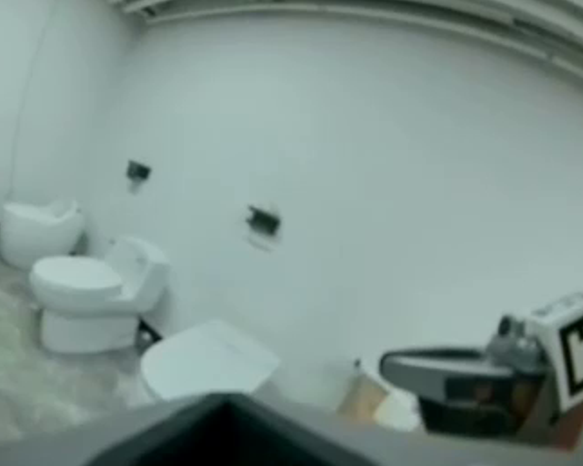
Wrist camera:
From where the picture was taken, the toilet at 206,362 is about 0.89 m away.
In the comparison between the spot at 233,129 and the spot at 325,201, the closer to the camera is the spot at 325,201.
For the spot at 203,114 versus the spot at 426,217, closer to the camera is the spot at 426,217.
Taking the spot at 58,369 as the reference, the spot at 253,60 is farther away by 0.83 m.
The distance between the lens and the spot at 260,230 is 1.47 m.
